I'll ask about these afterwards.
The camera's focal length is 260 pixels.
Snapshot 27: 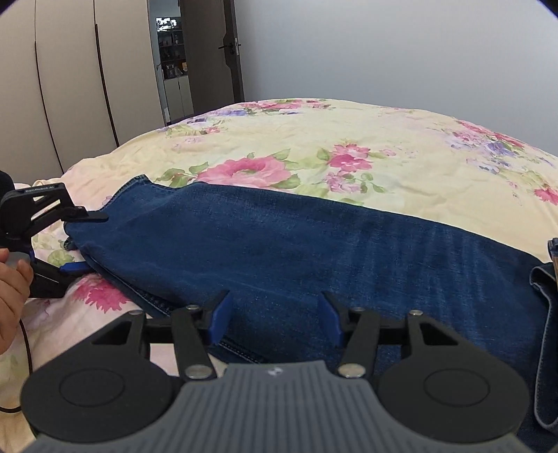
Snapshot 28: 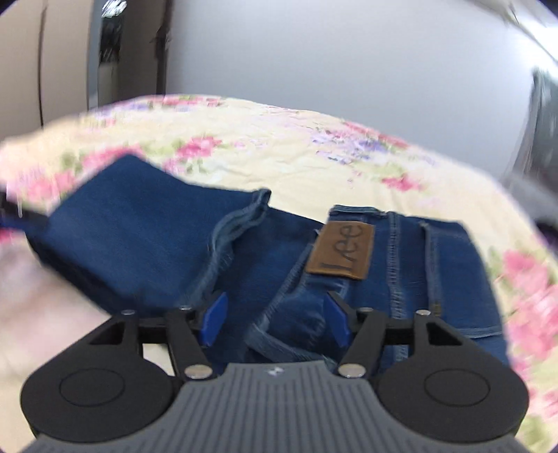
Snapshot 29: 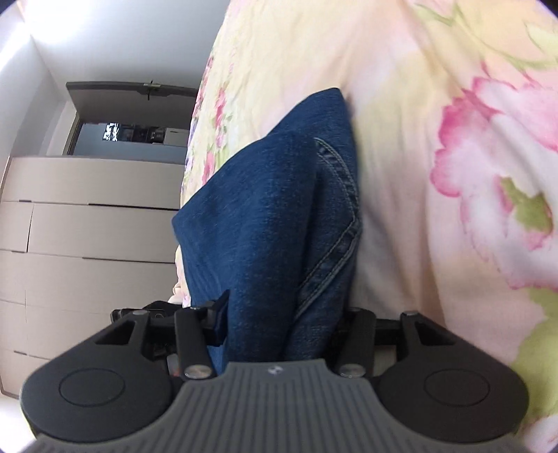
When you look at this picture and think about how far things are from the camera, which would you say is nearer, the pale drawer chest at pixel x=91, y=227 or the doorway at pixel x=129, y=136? The pale drawer chest.
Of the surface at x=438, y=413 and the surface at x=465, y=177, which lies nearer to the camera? The surface at x=438, y=413.
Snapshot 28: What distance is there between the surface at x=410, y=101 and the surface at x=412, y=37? ~54.0 centimetres.
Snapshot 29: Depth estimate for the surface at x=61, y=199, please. ~157.1 centimetres.
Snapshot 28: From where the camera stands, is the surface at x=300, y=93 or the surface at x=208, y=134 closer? The surface at x=208, y=134.
